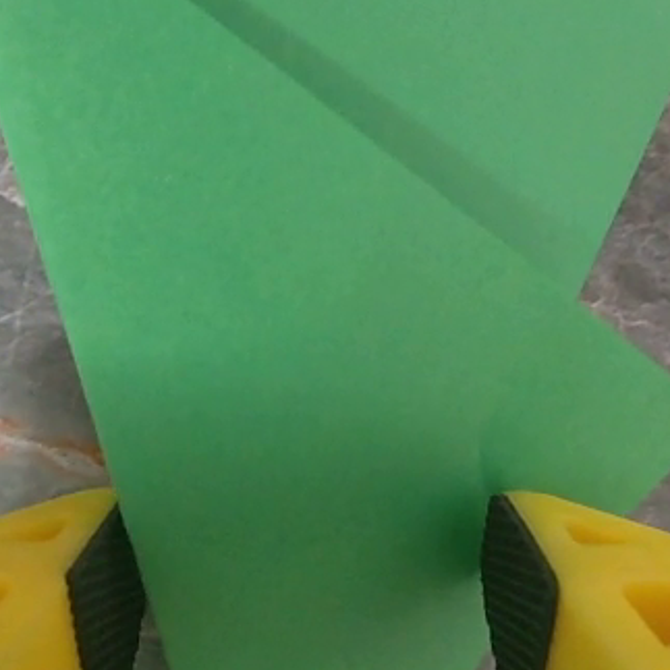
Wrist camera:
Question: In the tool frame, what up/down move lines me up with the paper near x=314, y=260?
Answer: Up: 0.024 m.

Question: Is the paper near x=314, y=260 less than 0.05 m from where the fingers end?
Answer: Yes.

